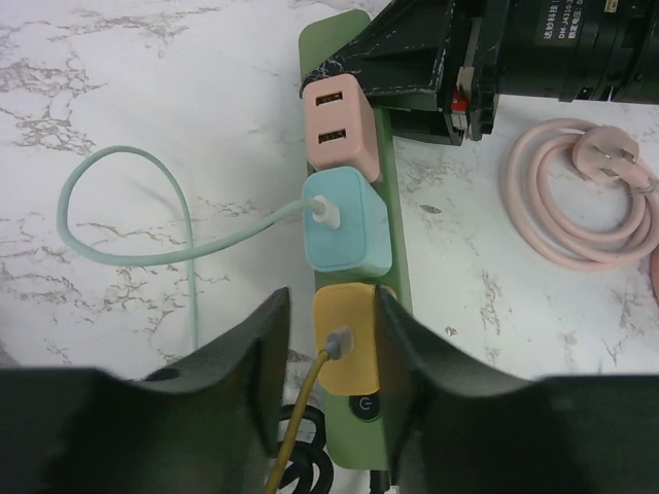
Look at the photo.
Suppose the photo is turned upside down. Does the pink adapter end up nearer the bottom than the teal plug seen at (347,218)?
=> Yes.
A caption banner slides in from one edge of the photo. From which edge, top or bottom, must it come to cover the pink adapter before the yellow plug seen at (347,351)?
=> Top.
